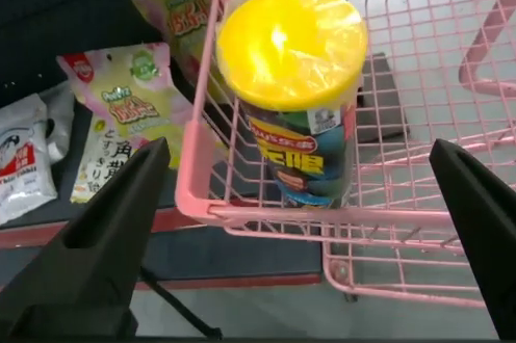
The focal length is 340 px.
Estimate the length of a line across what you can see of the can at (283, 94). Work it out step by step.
Physical span ≈ 5.9 cm
Endpoints: (232, 89), (354, 101)
Apparent span = √((354 - 232)² + (101 - 89)²) = 123 px
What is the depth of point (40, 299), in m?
0.06
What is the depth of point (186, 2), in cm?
44.2
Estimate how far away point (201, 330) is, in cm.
84.7
